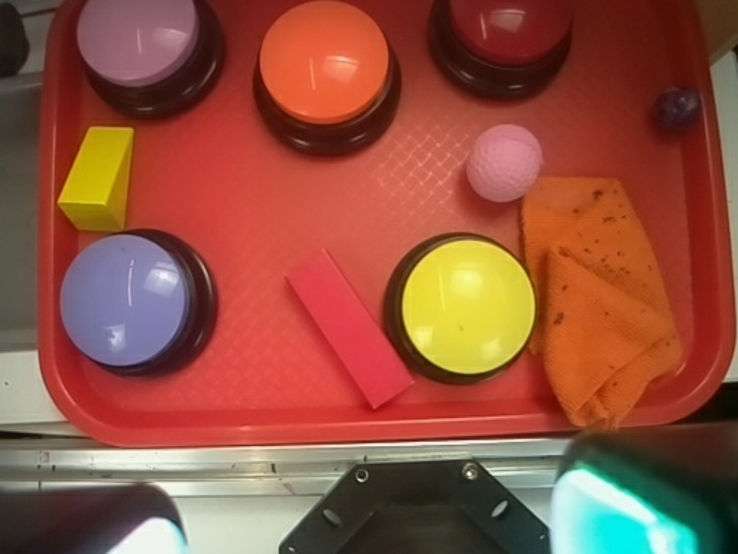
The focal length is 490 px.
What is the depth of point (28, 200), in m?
0.282
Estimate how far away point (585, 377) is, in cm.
25.7
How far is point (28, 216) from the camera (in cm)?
28.2
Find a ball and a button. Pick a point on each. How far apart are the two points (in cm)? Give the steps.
Ball: at (504, 160), depth ≈ 25.4 cm
Button: at (138, 34), depth ≈ 25.2 cm
Difference across the image ≈ 21.0 cm
Depth difference = 25.4 − 25.2 = 0.2 cm
Total distance = √(difference across the image² + depth difference²) = √(21.0² + 0.2²) = 21.0 cm
